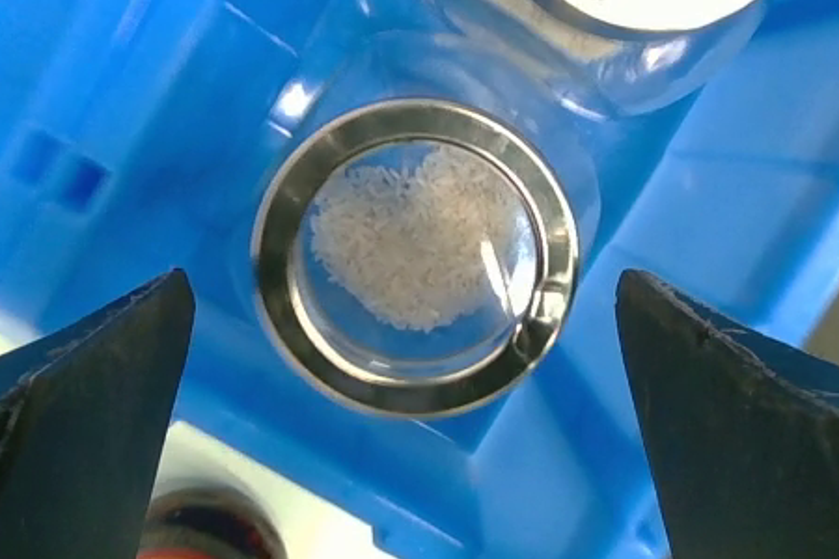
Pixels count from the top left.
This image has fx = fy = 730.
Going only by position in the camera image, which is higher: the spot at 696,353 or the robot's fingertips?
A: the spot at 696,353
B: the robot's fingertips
B
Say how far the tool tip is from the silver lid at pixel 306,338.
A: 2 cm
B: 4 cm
A
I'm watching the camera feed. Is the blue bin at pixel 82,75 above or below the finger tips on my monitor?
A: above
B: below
A
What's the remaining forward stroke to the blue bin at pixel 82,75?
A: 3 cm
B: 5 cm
A
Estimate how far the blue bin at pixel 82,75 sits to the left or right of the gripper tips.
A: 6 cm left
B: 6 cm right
A
